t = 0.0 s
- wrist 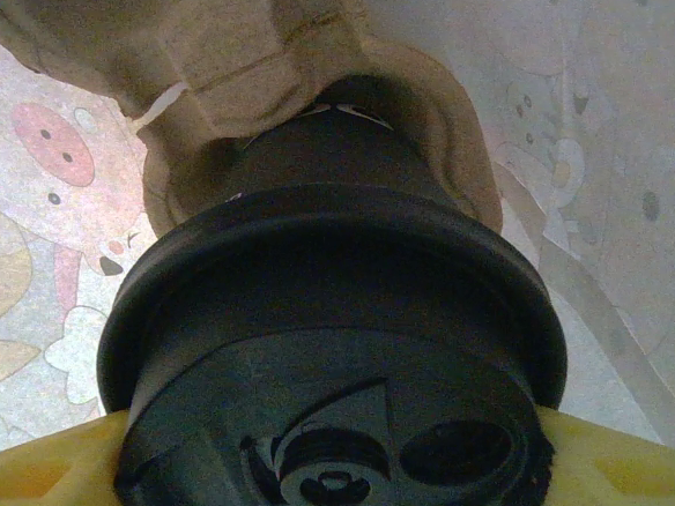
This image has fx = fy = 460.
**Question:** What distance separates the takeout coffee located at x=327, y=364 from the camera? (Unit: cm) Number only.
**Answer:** 6.0

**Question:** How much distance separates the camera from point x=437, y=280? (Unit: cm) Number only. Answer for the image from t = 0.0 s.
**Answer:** 6.8

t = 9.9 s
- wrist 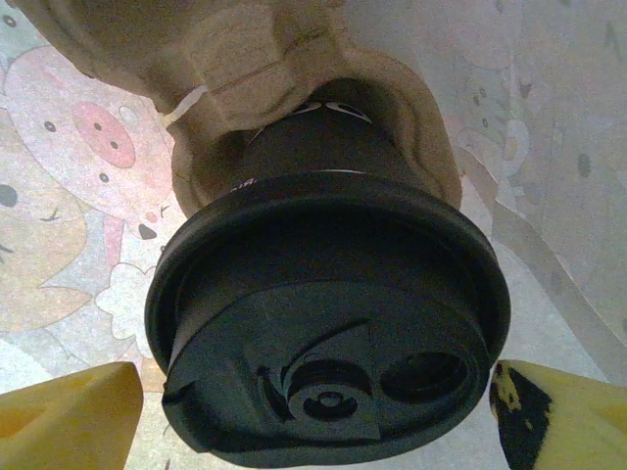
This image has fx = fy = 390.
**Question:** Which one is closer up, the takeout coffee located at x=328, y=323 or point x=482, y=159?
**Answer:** takeout coffee located at x=328, y=323

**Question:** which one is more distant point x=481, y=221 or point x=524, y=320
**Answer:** point x=524, y=320

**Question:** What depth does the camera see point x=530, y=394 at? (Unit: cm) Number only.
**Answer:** 7.7

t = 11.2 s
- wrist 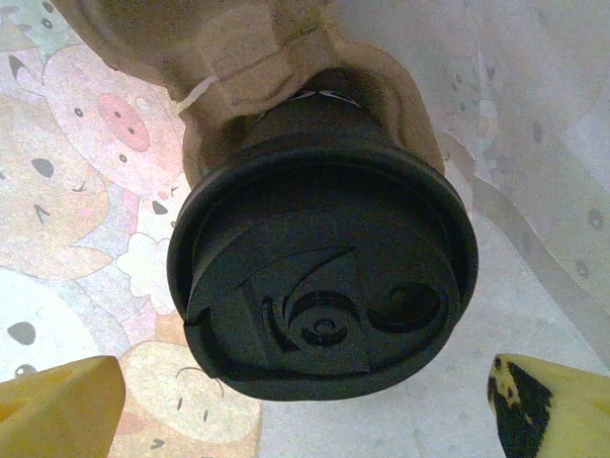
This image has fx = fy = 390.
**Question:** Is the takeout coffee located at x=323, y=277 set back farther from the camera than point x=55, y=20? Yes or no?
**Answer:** no

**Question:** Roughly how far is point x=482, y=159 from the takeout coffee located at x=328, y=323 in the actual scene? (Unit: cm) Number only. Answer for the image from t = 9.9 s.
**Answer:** 15.9

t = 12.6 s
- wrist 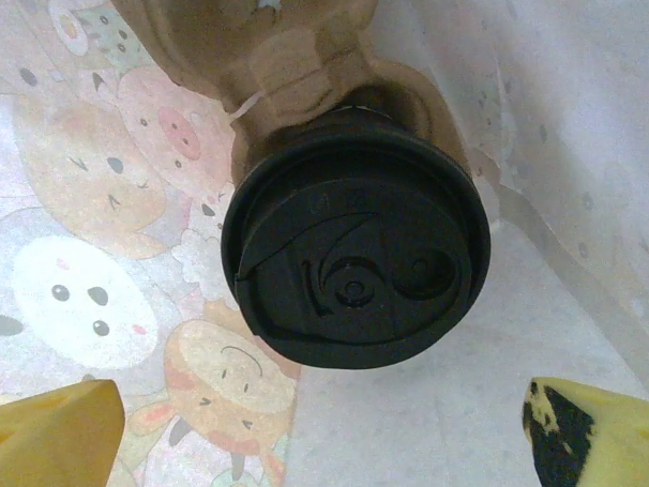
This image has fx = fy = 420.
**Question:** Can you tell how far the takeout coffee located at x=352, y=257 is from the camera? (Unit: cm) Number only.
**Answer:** 12.7

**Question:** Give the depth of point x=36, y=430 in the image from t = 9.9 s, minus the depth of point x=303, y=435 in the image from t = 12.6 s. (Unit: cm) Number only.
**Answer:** -9.9

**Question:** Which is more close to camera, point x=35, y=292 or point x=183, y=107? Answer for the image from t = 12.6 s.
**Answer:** point x=35, y=292

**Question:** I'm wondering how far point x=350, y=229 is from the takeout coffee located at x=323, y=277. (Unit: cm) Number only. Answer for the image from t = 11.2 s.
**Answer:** 1.3

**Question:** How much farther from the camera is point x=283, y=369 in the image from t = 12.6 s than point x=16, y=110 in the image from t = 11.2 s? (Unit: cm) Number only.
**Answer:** 5.5

